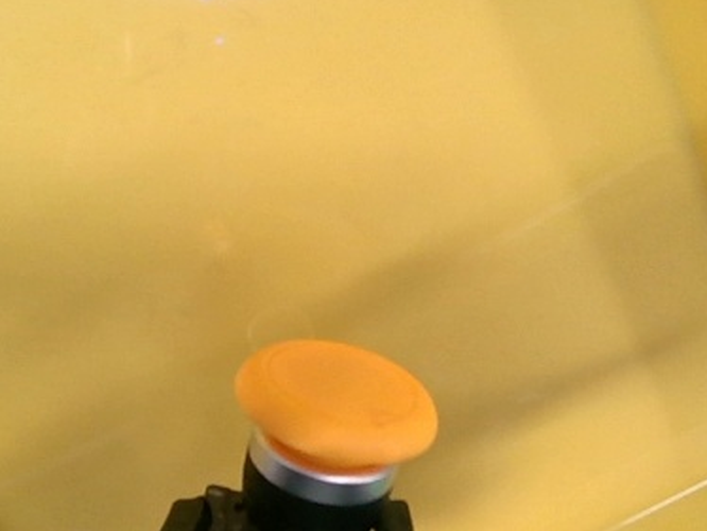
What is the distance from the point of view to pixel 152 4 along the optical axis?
149mm

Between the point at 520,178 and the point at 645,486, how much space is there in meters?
0.108

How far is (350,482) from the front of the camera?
0.433 feet

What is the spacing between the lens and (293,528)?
0.135 metres

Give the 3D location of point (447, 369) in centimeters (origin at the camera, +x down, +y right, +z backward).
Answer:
(2.7, 2.4, -19.2)

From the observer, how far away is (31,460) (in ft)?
0.605

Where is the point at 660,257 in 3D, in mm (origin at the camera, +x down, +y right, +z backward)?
(-2, 78, -190)

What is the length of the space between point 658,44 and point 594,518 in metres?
0.136

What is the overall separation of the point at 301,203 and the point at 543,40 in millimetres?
64

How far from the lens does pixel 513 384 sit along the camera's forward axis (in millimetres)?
197

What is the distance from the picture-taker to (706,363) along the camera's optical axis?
0.672 feet

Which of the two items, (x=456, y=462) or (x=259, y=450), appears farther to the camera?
(x=456, y=462)

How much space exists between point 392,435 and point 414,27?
0.086 meters

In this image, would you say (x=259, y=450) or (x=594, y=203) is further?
(x=594, y=203)

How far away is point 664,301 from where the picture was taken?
7.67 inches

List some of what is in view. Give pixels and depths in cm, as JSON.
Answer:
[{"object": "orange-capped button", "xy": [318, 458], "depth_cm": 13.0}]

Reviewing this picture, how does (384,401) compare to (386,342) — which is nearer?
(384,401)

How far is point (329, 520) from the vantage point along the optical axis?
0.134 metres
